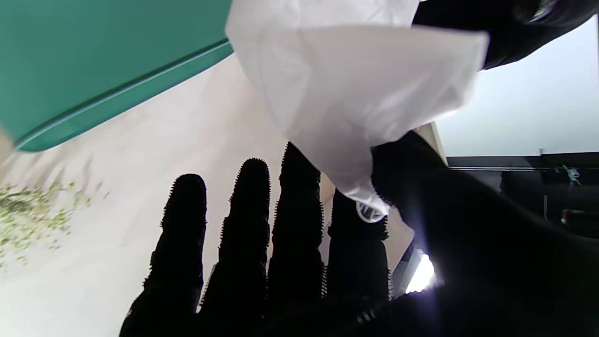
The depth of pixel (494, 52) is 7.6 inches.
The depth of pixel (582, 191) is 96.4 inches.
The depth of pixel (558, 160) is 103.2 inches.
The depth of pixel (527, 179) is 108.4 inches.
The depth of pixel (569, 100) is 78.9 inches.
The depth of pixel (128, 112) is 20.4 inches.
